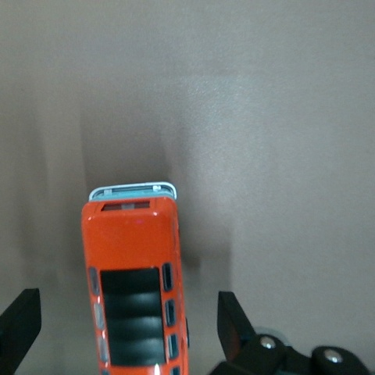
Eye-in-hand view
left-right and up-down from the tool axis to the bus seen at (133, 281) - right 0.2cm; up 2.3cm
depth to the bus seen at (133, 281) - 13.1cm
